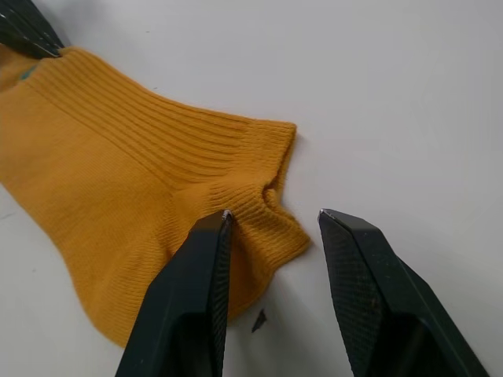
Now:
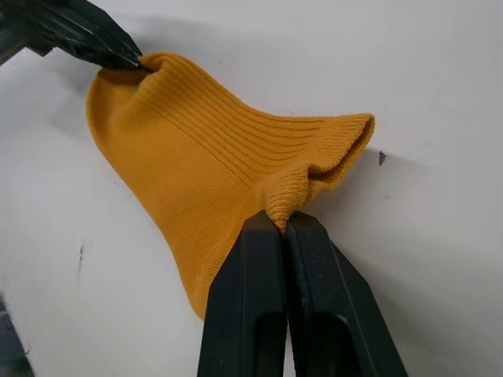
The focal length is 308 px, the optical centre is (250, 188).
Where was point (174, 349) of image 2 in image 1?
out of view
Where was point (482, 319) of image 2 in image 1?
out of view
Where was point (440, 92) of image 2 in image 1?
hidden
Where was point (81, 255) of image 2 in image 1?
out of view
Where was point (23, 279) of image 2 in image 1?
out of view
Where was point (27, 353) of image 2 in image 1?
out of view
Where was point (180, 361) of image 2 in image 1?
out of view
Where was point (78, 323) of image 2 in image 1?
out of view
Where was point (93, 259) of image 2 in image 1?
out of view
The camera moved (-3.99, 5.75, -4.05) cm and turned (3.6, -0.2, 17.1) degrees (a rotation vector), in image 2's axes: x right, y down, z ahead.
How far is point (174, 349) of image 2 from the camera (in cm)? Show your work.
Same point in image 1: out of view, so can't triangulate
Depth by eye ≈ 11.5 cm
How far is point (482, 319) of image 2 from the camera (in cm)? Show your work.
Same point in image 1: out of view, so can't triangulate
Depth by eye ≈ 8.9 cm
